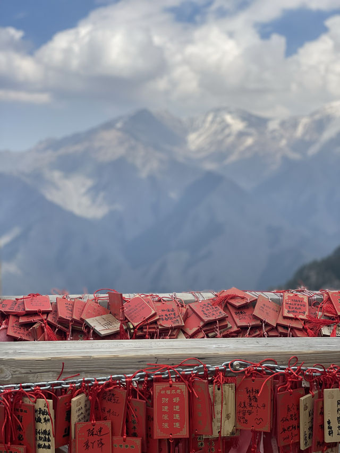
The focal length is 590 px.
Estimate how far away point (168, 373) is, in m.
1.02
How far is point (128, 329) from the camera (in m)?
1.24
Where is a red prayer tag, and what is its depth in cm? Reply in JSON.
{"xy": [288, 416], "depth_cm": 104.3}
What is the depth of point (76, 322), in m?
1.25
